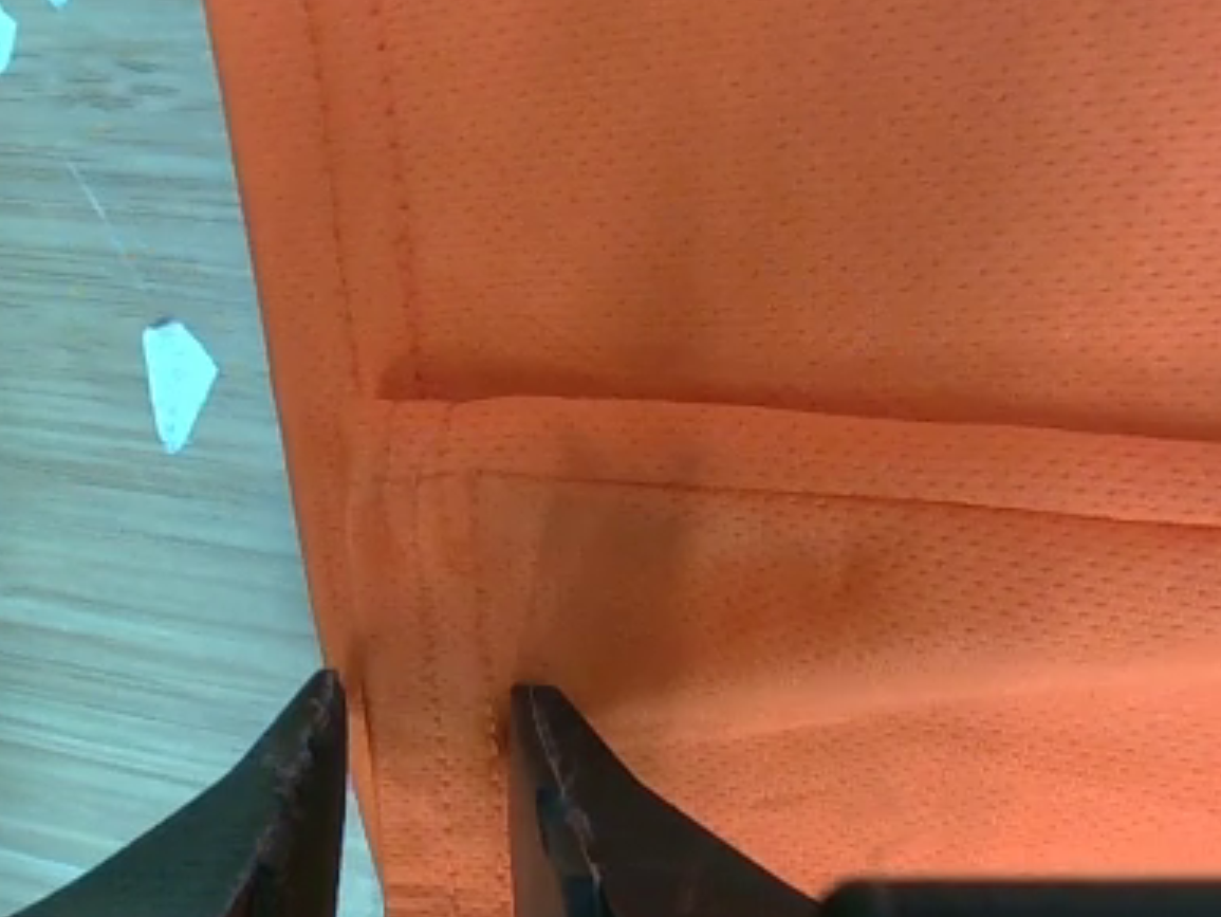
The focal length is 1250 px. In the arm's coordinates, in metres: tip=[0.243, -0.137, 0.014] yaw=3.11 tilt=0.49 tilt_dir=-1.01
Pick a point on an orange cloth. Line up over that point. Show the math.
Orange cloth: at (864, 258)
Going straight down, the gripper lands at: (444, 699)
Offset right in the image ≈ 0.041 m
Offset up in the image ≈ 0.055 m
Image right, in the arm's axes = (cos(yaw), sin(yaw)) = (cos(3.11), sin(3.11)) = (-1.000, 0.032)
Image up, in the arm's axes = (-sin(yaw), cos(yaw)) = (-0.032, -1.000)
Move = offset right × image right + offset up × image up = 0.041 × (-1.000, 0.032) + 0.055 × (-0.032, -1.000) = (-0.043, -0.054) m
New position = tip + move = (0.243, -0.137) + (-0.043, -0.054) = (0.200, -0.191) m
Length of the move = √((-0.043)² + (-0.054)²) = 0.069 m
Lined up already (within 0.02 m)? 0.069 ≥ 0.02, so no
